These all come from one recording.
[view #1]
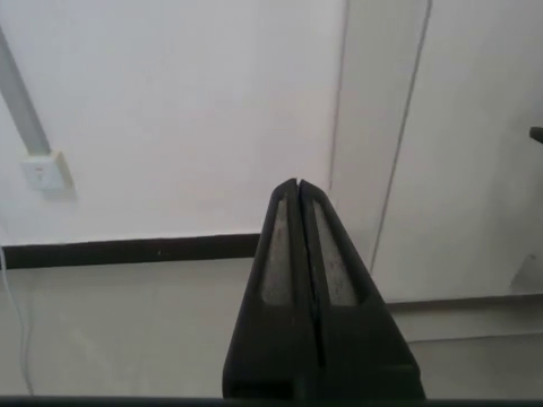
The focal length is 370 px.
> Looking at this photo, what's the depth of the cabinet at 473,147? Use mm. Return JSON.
{"estimate_mm": 439}
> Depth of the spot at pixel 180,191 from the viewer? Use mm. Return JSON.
{"estimate_mm": 726}
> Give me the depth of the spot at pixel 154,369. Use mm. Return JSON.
{"estimate_mm": 654}
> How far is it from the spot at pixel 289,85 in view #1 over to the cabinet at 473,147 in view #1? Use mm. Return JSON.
{"estimate_mm": 317}
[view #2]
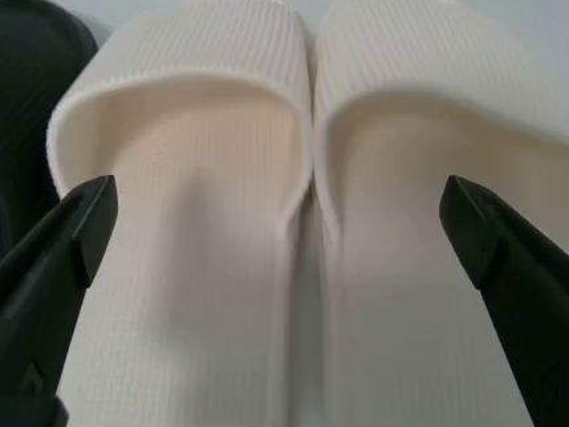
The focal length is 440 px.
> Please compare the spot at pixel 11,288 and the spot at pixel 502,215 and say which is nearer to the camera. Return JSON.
{"estimate": "spot at pixel 11,288"}
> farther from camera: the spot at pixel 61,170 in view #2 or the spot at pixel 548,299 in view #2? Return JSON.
{"estimate": "spot at pixel 61,170 in view #2"}
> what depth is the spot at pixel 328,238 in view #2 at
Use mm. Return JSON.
{"estimate_mm": 176}
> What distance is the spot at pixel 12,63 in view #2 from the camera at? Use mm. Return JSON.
{"estimate_mm": 159}
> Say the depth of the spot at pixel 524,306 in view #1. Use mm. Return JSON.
{"estimate_mm": 759}
